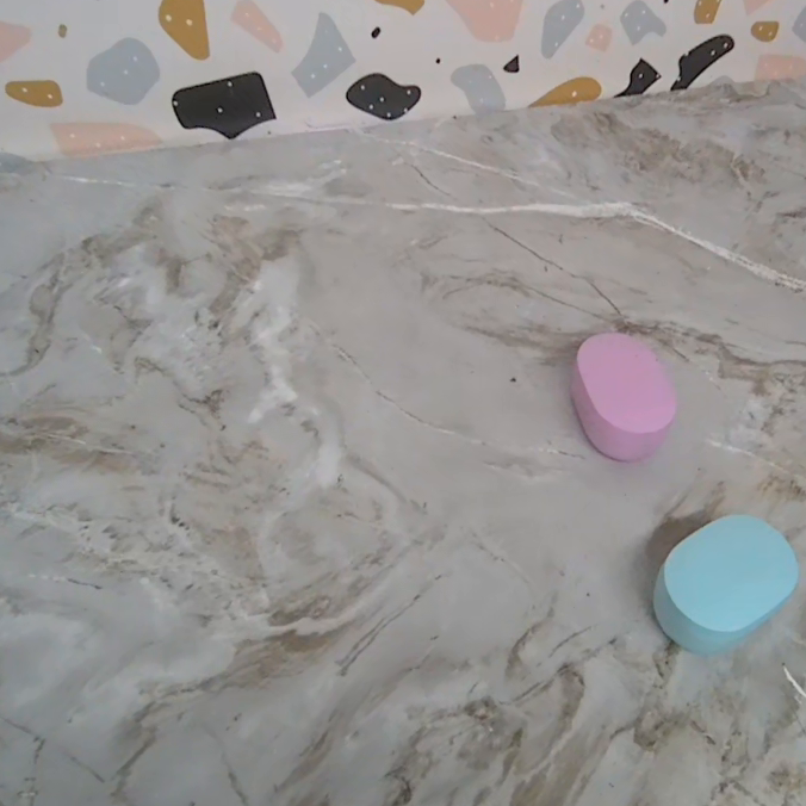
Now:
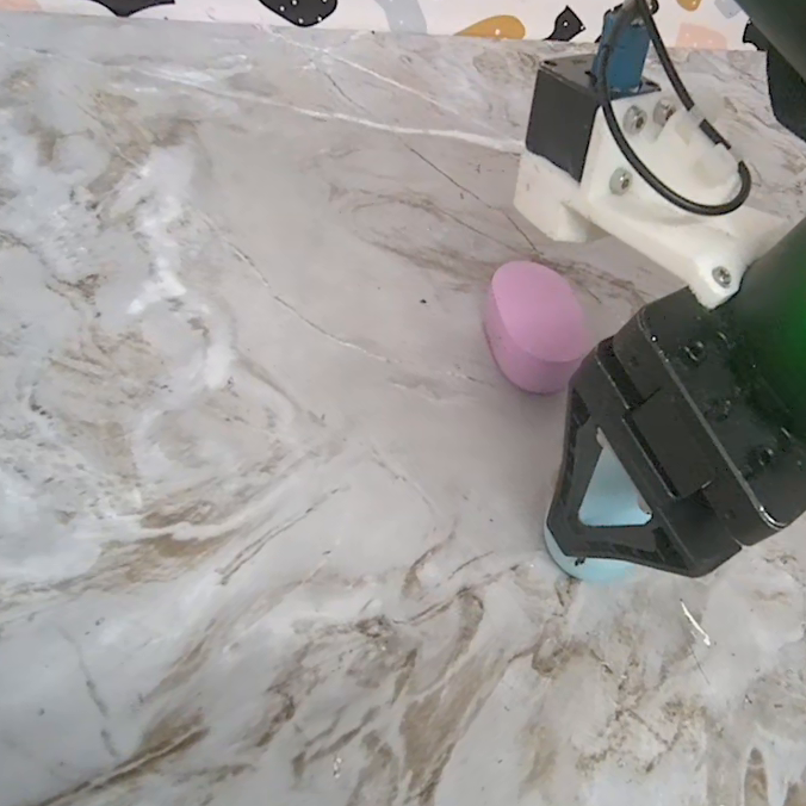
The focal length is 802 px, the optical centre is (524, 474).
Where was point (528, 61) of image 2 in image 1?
[605, 121]
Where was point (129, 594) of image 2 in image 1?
[261, 689]
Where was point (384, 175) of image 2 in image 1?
[471, 259]
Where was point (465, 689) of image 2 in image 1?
[570, 767]
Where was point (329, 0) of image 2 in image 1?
[413, 92]
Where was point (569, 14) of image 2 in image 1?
[643, 66]
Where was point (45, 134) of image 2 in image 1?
[172, 262]
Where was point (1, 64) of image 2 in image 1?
[133, 203]
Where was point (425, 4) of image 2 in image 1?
[502, 80]
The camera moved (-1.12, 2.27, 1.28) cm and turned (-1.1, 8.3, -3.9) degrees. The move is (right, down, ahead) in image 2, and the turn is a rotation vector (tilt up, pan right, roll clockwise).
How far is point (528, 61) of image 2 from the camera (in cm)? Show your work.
Same point in image 1: (605, 121)
Lens distortion: small, but non-square pixels can throw off triangulation
Depth by eye ≈ 53.2 cm
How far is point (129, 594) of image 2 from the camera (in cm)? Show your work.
Same point in image 1: (261, 689)
Lens distortion: small, but non-square pixels can throw off triangulation
Depth by eye ≈ 25.8 cm
